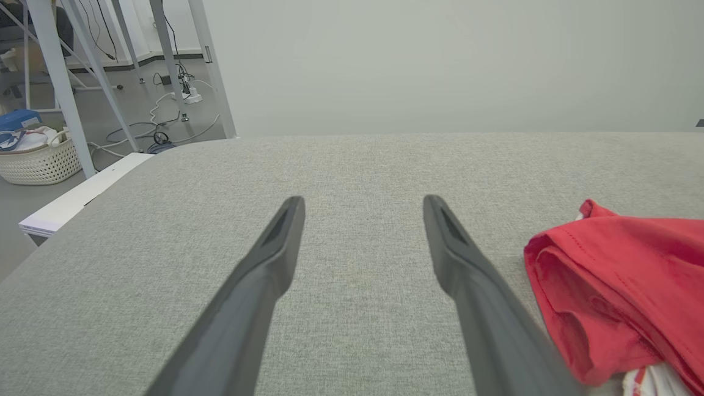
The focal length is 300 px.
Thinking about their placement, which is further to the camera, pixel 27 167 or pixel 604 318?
pixel 27 167

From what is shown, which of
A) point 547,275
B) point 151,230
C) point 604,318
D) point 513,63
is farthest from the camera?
point 513,63

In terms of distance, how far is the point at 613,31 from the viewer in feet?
1.841

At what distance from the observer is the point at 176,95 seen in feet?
4.849

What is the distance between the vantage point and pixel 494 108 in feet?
2.196

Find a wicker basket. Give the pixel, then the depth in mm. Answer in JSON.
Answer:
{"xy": [34, 159], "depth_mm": 1008}

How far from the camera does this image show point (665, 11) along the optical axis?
533 millimetres

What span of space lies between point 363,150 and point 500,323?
356mm

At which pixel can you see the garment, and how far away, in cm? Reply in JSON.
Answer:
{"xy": [645, 281], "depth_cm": 17.8}

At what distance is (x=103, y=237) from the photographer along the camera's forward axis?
29.6 centimetres

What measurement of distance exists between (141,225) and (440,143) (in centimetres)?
37.9

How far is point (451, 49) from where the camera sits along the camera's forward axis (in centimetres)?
59.9

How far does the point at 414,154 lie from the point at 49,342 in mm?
389

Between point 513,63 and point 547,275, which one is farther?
point 513,63

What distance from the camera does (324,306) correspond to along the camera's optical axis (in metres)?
0.219

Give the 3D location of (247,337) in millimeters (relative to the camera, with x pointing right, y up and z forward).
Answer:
(-22, -29, 63)

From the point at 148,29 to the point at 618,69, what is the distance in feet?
10.298

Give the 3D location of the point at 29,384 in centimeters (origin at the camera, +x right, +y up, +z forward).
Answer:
(-21.0, -12.2, 18.2)

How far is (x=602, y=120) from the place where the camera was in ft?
2.210
